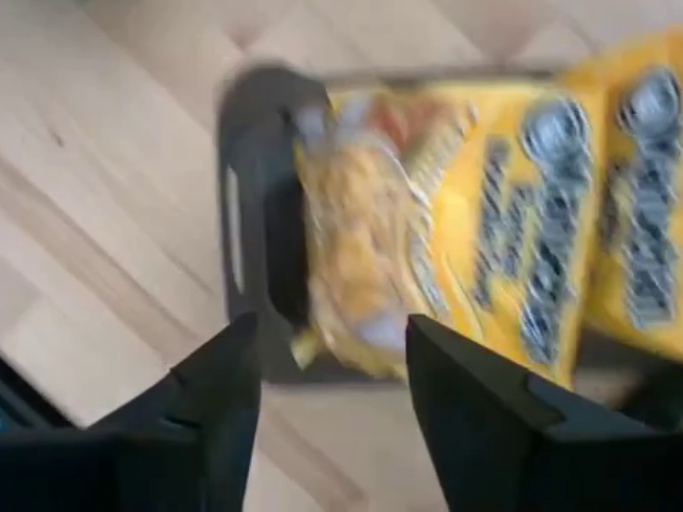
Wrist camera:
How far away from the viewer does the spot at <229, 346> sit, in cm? 8.3
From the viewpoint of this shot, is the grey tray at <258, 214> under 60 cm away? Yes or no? yes
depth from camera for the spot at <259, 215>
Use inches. 10.7
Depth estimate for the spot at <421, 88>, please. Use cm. 20.1
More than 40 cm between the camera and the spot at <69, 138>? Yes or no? no
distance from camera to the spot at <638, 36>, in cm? 28.1
